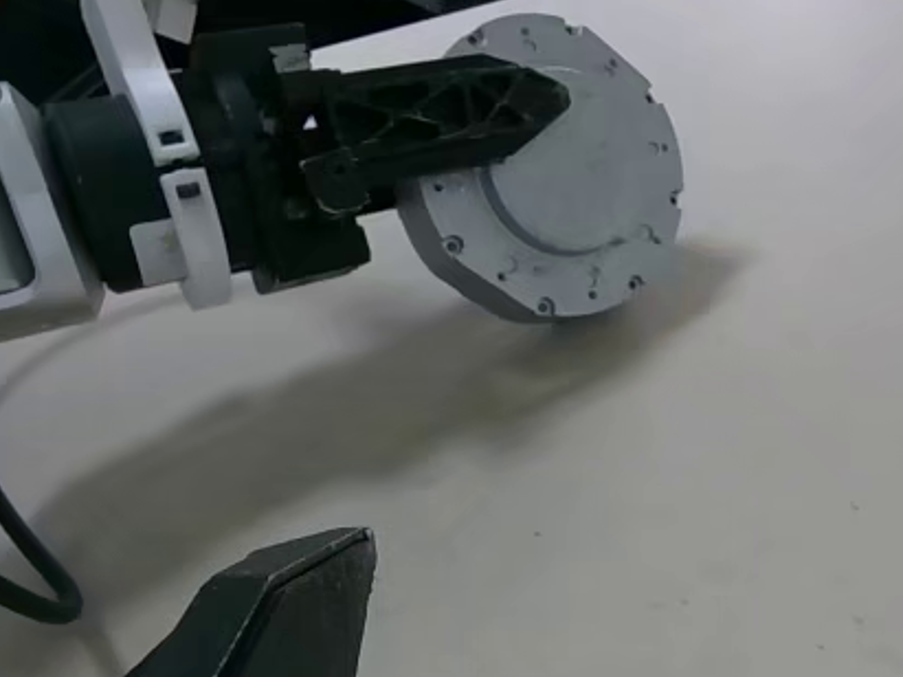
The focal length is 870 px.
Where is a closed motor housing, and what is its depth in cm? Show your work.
Position in the image: (550, 165)
Edges: (504, 317), (599, 36)
Size in the image = √((599 − 504)² + (317 − 36)²) = 297 px
True size ≈ 9.6 cm
Distance from the camera = focal length × true size / size in the image = 870 × 9.6 / 297 = 28.1 cm
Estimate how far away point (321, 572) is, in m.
0.086
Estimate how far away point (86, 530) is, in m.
0.253
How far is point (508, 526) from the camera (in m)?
0.232
